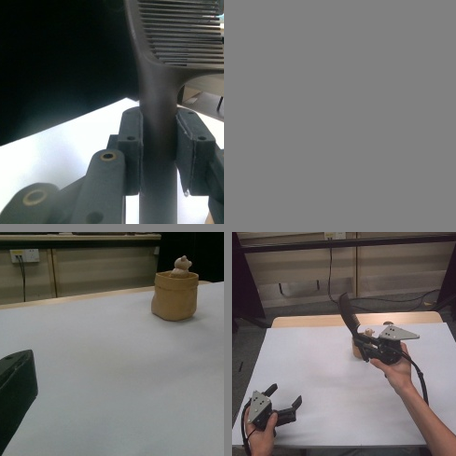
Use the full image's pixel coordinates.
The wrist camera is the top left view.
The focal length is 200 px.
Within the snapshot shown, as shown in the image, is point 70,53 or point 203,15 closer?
point 203,15

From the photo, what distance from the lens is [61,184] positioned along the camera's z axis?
1.111 ft

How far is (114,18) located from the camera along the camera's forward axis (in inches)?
57.11

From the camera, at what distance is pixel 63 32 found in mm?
1125

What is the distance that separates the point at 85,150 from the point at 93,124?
9.9cm

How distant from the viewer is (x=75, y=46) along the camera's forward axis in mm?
1214

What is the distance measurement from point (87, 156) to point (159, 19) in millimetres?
339

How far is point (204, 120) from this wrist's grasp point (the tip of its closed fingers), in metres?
0.416

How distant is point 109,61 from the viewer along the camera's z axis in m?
1.458

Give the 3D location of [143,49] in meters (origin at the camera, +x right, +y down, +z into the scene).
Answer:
(0.013, -0.025, 0.080)

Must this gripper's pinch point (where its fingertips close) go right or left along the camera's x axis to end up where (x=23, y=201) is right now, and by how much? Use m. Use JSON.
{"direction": "left", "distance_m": 0.048}

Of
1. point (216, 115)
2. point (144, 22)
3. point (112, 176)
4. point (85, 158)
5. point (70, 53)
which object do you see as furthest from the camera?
point (216, 115)

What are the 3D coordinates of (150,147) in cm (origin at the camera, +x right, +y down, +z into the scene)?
(1.7, 1.6, 8.9)

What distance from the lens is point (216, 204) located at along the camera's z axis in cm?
6.4

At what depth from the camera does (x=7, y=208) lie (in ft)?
0.186

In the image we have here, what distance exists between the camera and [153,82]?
81 mm

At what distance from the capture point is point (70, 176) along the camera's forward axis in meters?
0.349

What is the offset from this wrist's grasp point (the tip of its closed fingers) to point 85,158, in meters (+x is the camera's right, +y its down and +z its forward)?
(-0.072, 0.080, 0.278)

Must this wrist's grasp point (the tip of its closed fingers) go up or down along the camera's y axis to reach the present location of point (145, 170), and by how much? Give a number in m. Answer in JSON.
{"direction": "down", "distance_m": 0.020}

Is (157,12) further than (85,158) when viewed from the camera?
No

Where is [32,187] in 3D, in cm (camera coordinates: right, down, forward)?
(-2.4, 2.3, 6.4)

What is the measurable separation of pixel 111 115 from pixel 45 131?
0.527ft

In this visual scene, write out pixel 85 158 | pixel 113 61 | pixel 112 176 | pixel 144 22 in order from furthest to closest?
pixel 113 61
pixel 85 158
pixel 144 22
pixel 112 176

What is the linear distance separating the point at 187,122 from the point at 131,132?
0.026 metres

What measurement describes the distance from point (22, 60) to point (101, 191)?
96.1cm

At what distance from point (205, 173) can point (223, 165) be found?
0.014 m

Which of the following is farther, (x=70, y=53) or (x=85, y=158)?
(x=70, y=53)
